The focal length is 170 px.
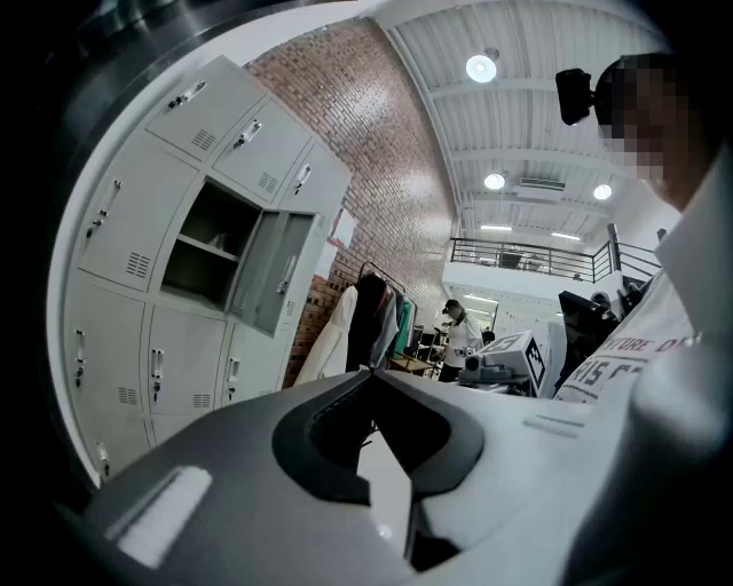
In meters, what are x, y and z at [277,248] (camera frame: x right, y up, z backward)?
(-0.308, 0.145, -0.545)

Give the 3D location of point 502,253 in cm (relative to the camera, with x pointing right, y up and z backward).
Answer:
(430.9, 120.9, -465.8)

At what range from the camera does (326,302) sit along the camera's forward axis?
1.546 m

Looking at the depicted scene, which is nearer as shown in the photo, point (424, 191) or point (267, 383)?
point (267, 383)

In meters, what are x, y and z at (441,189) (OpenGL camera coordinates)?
(1.960, 2.707, -3.996)

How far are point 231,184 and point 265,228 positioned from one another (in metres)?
0.204

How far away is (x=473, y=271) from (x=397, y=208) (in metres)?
3.903

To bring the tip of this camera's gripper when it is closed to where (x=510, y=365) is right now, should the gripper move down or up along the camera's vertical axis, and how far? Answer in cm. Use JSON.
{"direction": "down", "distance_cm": 2.9}

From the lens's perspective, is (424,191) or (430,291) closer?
(424,191)

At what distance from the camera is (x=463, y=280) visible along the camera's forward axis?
4.947 meters

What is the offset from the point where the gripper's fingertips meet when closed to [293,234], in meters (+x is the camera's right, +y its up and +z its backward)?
(-0.255, 0.245, -0.427)

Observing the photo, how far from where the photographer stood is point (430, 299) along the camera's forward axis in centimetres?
431.1

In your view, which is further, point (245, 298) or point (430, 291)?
point (430, 291)

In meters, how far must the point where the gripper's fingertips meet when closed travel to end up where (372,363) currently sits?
1.486

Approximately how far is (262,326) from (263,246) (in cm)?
28.4

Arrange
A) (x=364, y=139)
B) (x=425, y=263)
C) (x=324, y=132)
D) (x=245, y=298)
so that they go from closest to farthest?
(x=245, y=298) < (x=324, y=132) < (x=364, y=139) < (x=425, y=263)

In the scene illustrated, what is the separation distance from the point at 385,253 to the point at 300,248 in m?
1.789

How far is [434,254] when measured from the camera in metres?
4.068

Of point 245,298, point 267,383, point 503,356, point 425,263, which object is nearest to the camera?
point 503,356

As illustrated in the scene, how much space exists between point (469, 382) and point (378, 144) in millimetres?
2434

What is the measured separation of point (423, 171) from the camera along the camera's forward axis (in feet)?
9.468

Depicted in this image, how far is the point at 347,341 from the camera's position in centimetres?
128.7

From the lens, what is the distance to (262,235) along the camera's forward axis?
0.574 metres

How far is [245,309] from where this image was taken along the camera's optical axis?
0.523 meters

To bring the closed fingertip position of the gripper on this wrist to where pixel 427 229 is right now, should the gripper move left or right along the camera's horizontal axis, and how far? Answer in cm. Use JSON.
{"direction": "right", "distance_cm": 126.7}

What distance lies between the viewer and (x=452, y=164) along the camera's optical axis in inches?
167.31

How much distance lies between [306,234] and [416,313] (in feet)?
6.251
